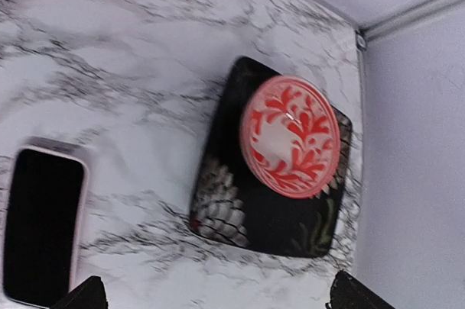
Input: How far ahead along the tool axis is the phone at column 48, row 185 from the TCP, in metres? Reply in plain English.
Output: Looking down the gripper's axis, the fingertips are behind the phone at column 48, row 185 by 0.106 metres.
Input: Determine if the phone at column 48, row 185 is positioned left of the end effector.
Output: Yes
